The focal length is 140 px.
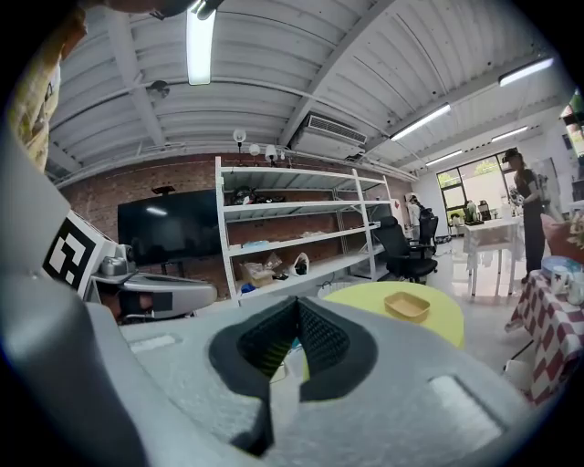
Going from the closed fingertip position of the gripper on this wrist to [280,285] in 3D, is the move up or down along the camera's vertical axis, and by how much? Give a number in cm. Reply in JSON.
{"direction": "down", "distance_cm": 53.7}

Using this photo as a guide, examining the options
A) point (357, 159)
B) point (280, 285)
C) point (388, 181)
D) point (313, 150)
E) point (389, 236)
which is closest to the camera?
point (280, 285)

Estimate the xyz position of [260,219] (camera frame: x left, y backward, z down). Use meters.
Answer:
(0.512, -2.026, -0.154)

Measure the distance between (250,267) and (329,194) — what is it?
204.1 cm

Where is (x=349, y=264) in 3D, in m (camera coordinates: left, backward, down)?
(-0.761, -1.806, 0.476)

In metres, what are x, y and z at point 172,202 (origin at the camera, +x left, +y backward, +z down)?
(1.301, -1.182, -0.285)

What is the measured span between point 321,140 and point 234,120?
55.87 inches

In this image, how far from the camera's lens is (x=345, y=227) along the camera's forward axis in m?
2.68

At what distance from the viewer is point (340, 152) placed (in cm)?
251.3

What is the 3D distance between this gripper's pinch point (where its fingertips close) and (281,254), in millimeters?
2052

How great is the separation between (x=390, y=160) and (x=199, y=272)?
5538 millimetres

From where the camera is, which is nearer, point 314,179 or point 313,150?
point 314,179

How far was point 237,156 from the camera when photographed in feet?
6.54

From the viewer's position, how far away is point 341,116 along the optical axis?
74.84 inches

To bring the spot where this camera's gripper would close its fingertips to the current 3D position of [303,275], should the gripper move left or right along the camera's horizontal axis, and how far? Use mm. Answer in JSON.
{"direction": "right", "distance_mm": 108}

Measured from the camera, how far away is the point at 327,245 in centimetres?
249.3

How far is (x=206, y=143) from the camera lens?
1657 mm

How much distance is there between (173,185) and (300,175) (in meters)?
1.82

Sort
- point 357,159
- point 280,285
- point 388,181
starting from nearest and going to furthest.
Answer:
point 280,285
point 357,159
point 388,181

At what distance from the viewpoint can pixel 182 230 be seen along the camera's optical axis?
121.0 cm

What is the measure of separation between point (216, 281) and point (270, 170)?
1.59 meters

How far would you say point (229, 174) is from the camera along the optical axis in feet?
4.61

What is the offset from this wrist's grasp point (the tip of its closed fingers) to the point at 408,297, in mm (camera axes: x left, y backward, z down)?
(-477, -337, 230)

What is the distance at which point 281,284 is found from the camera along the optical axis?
4.596 feet

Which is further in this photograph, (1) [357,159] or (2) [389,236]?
(1) [357,159]

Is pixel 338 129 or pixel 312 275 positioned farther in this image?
pixel 338 129

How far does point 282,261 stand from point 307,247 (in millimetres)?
503
